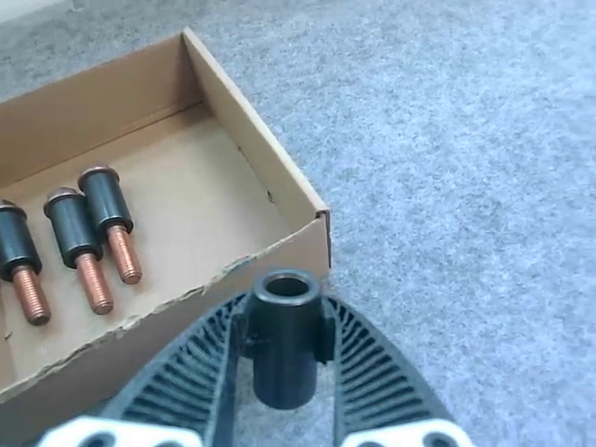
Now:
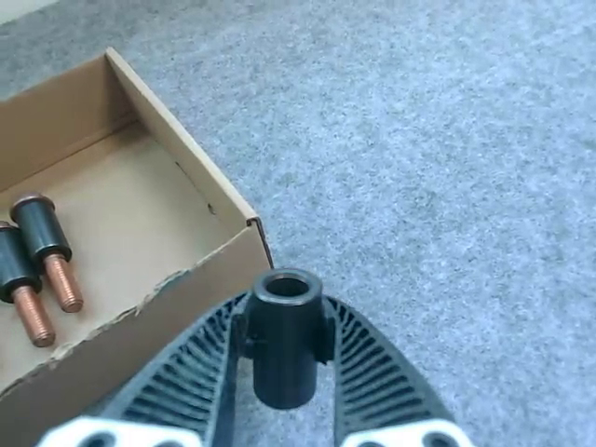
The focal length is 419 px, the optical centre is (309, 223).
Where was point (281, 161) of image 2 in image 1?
[343, 155]
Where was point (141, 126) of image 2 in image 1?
[206, 107]
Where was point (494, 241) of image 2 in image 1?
[561, 259]
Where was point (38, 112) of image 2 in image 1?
[112, 85]
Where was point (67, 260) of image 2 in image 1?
[128, 232]
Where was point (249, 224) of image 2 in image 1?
[317, 216]
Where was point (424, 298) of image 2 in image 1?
[482, 310]
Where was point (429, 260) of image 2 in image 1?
[490, 271]
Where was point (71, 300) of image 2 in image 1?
[130, 272]
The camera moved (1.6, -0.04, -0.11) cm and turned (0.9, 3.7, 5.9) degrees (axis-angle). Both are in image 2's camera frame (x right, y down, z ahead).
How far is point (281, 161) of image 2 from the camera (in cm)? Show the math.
Match in image 1: (343, 155)
Lens distortion: small
With the camera's turn undone = (343, 155) rotated by (-0.9, -3.7, -5.9) degrees = (309, 160)
Disparity in x = 309 − 281 = 28 px
Pixels from centre = 309 − 309 = 0 px
Depth = (focal length × move right − pixels from centre × move ahead) / disparity = (419 × 1.6 − 0 × (-0.11)) / 28 = (670.4 − 0) / 28 = 670.4 / 28 = 23.9 cm
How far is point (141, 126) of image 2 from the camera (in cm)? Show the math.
Match in image 1: (206, 107)
Lens distortion: small
With the camera's turn undone = (206, 107) rotated by (-0.9, -3.7, -5.9) degrees = (166, 125)
Disparity in x = 166 − 141 = 25 px
Pixels from centre = 166 − 309 = -143 px
Depth = (focal length × move right − pixels from centre × move ahead) / disparity = (419 × 1.6 − (-143) × (-0.11)) / 25 = (670.4 − 15.73) / 25 = 654.67 / 25 = 26.2 cm
